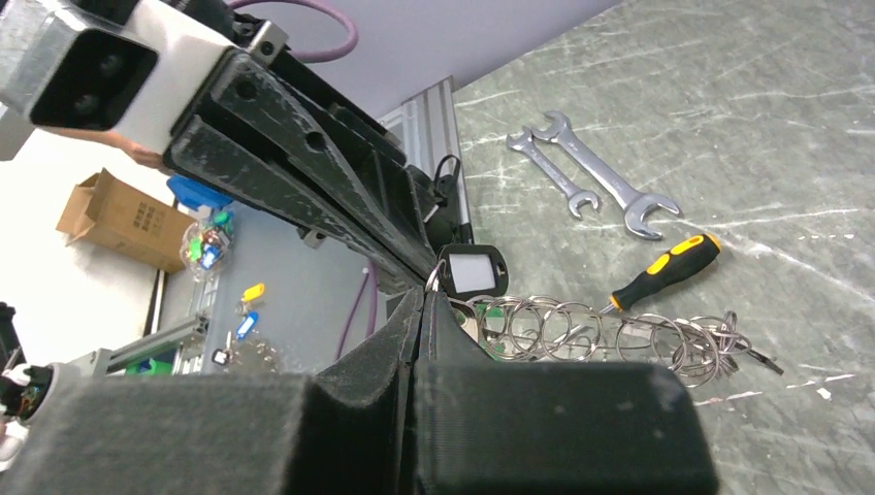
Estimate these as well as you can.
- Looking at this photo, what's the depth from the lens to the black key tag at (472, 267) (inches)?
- 6.4 inches.
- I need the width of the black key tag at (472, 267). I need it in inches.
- 1.0 inches.
